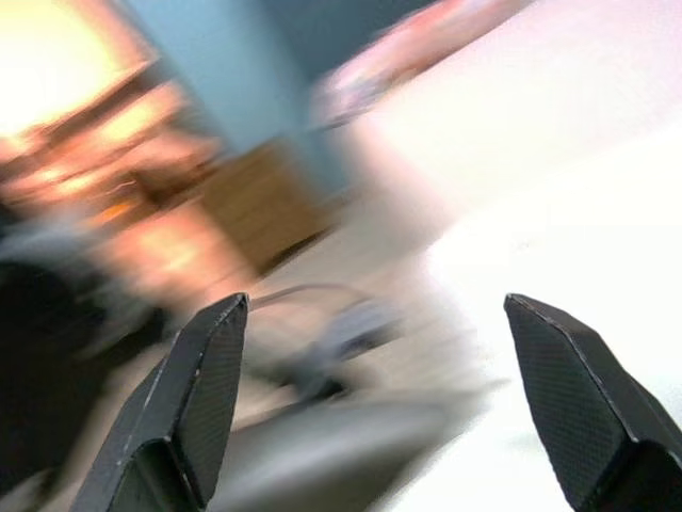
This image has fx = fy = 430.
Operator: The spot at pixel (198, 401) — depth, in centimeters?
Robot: The estimated depth of the spot at pixel (198, 401) from the camera is 7.5 cm.
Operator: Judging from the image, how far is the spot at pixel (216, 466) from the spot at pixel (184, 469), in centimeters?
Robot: Measured in 3D, the distance from the spot at pixel (216, 466) to the spot at pixel (184, 469) is 1.5 cm.
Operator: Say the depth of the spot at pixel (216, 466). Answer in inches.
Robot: The camera sees the spot at pixel (216, 466) at a depth of 3.3 in.
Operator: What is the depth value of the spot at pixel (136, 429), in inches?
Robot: The spot at pixel (136, 429) is at a depth of 2.6 in.
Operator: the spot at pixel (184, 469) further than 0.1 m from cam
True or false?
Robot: False
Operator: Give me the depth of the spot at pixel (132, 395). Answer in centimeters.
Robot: The distance between the lens and the spot at pixel (132, 395) is 7.4 cm.
